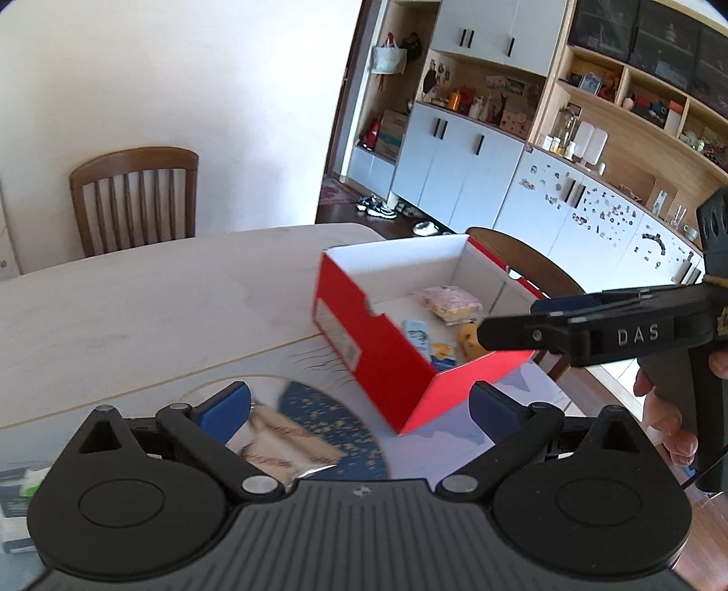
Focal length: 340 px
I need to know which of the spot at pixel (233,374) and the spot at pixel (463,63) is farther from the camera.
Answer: spot at pixel (463,63)
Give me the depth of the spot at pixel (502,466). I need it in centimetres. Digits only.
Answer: 6.5
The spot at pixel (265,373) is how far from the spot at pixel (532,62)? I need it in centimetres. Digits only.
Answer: 222.5
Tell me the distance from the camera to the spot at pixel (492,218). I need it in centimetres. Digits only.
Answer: 208.9
